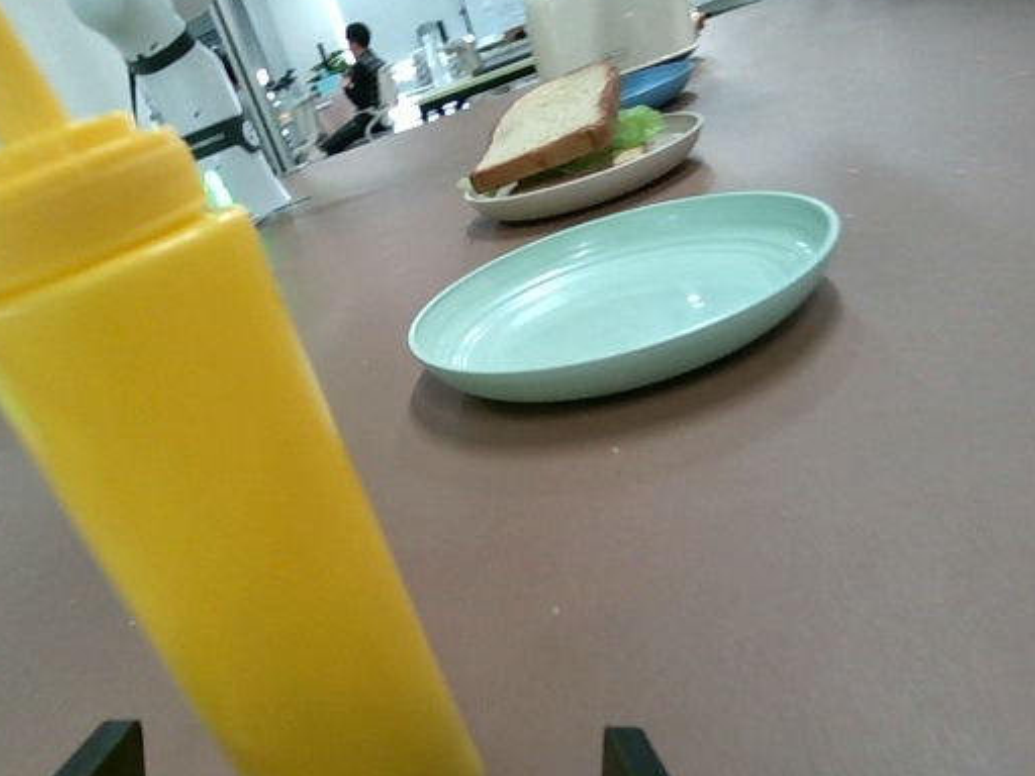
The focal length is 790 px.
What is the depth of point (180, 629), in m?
0.12
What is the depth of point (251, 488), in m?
0.12
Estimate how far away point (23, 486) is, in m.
0.47
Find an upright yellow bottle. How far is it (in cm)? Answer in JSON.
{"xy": [197, 494], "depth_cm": 11.2}
